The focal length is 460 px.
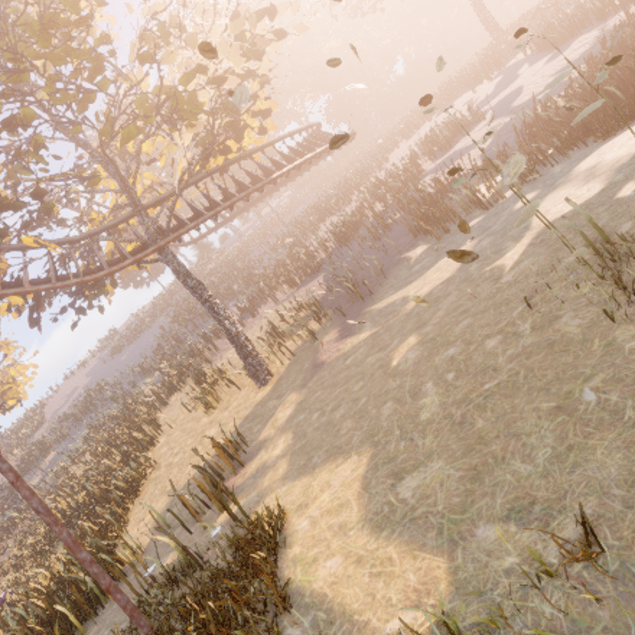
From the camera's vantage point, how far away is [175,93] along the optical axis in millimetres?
12508

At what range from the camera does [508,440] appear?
5398mm

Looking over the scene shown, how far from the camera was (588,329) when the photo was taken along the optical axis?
5.95 meters

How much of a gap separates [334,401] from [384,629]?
21.6ft

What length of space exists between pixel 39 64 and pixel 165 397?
18050 mm

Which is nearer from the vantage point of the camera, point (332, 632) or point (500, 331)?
point (332, 632)

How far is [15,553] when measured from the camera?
2260 cm

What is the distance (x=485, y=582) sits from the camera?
421 cm

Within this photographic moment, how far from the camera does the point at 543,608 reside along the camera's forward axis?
3751 millimetres

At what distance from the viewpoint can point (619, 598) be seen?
3.50 meters

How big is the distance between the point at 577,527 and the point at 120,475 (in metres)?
18.3

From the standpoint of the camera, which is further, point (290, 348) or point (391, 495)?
point (290, 348)

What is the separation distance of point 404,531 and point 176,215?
1572cm

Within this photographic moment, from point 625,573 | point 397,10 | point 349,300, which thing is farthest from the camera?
point 397,10

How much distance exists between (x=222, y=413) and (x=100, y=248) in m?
7.96

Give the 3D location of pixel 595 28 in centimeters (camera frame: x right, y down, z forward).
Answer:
(1355, -1438, 2438)

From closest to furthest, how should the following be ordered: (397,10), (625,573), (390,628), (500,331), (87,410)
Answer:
1. (625,573)
2. (390,628)
3. (500,331)
4. (87,410)
5. (397,10)

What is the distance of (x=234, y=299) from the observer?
121ft

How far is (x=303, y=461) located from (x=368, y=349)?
4.07 meters

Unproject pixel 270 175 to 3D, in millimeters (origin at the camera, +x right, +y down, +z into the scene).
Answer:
(-2290, -6681, 21337)

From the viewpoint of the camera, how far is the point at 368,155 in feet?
151

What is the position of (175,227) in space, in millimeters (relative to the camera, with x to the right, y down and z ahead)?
(-5814, -3667, 18029)

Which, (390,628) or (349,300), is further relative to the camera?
(349,300)
